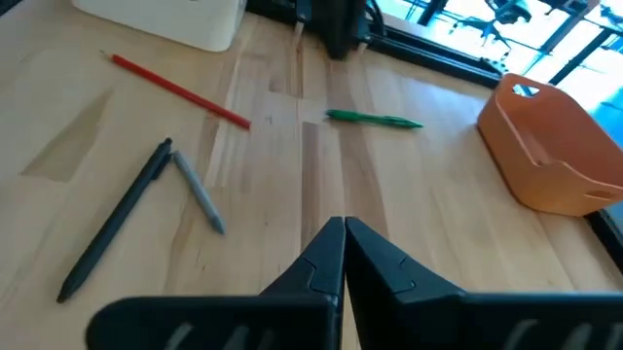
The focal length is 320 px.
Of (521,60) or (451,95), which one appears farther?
(521,60)

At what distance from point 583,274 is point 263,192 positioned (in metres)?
0.375

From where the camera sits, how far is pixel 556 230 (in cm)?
39.2

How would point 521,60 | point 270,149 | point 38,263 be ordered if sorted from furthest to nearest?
point 521,60, point 270,149, point 38,263

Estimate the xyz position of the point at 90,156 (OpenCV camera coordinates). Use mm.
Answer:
(-182, -16, 251)

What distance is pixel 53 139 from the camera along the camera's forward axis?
0.249 meters

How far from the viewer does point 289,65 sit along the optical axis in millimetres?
423

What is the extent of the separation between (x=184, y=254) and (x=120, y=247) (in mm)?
42

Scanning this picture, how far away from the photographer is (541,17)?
311.5cm

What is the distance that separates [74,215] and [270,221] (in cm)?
14.0

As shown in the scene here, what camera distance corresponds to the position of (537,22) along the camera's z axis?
3.161 meters

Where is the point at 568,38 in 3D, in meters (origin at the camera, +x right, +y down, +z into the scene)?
(2.533, -1.397, 3.164)

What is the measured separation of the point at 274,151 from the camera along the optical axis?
1.049ft

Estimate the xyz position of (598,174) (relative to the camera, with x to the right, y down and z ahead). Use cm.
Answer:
(38.1, -0.2, 42.5)

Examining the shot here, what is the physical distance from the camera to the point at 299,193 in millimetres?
297

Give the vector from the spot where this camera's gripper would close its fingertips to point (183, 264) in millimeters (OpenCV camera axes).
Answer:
(-106, 45, 115)

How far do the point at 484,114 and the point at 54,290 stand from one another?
52.2cm

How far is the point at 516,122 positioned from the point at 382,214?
34.8 centimetres

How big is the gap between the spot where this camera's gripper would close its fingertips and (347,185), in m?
0.215

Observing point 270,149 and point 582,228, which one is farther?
point 582,228

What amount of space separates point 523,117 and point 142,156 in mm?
544

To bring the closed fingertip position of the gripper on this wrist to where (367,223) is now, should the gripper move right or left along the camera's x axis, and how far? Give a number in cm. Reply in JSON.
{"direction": "right", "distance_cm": 3.7}

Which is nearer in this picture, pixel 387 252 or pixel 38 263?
pixel 387 252

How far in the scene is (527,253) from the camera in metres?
0.350

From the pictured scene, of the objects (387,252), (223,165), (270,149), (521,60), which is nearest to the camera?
(387,252)

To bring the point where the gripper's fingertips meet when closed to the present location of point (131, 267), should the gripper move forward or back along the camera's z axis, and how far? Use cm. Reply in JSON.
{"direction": "forward", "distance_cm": 10.2}

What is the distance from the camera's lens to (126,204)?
0.752 feet
